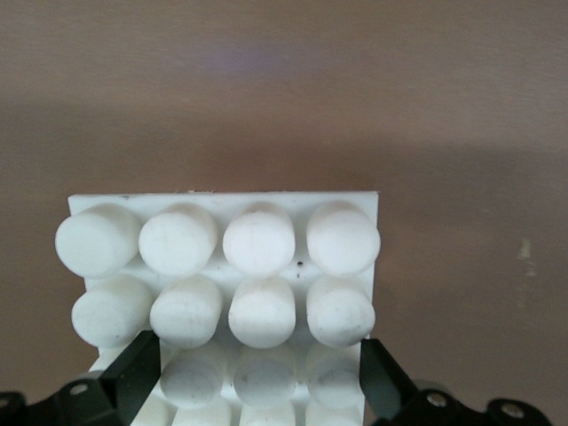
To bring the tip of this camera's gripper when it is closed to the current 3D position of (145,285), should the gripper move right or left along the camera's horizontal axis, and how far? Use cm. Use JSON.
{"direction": "left", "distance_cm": 4.9}

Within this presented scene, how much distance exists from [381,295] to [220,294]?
0.073 metres

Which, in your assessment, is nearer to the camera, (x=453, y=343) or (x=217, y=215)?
(x=217, y=215)

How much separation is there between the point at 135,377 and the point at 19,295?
8.2cm

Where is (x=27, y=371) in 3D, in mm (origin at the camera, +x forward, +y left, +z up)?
(172, 130, -79)

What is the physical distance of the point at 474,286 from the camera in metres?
0.157

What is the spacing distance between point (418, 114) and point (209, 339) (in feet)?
0.405

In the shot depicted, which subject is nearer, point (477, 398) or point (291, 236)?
point (291, 236)

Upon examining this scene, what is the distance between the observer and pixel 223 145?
141 millimetres

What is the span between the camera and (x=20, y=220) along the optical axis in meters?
0.150

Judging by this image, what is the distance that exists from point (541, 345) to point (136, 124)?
21.2cm

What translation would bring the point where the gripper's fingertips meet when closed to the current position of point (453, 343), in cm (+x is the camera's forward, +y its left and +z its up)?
(0.1, -9.2, -0.2)

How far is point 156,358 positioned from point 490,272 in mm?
153

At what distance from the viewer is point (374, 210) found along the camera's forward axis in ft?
0.438

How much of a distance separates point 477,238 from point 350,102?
0.082 metres

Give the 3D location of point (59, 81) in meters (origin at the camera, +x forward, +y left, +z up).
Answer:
(0.134, 0.090, 0.053)

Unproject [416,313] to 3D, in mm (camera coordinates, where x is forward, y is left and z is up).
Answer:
(160, -61, -47)

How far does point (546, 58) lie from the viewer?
0.428ft

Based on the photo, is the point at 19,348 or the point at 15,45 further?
the point at 19,348

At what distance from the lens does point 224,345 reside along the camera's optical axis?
0.502ft

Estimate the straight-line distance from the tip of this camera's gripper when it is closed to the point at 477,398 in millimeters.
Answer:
114

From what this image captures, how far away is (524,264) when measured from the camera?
15.3cm

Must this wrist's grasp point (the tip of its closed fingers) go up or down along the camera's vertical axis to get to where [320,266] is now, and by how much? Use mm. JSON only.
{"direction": "up", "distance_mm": 40}

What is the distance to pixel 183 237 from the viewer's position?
0.414 feet

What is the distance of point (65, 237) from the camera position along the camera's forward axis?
0.124m
